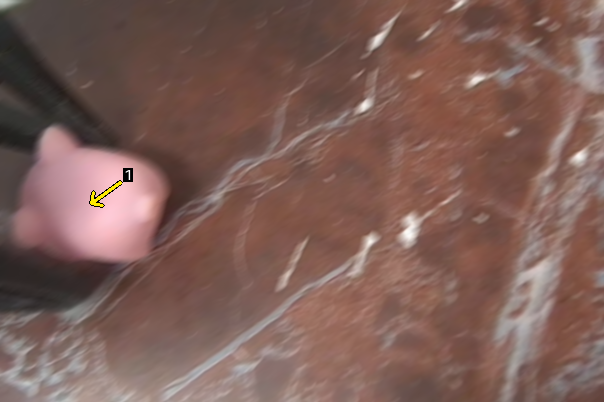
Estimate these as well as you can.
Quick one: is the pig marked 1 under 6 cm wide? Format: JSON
{"result": true}
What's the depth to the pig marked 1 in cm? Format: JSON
{"result_cm": 16.8}
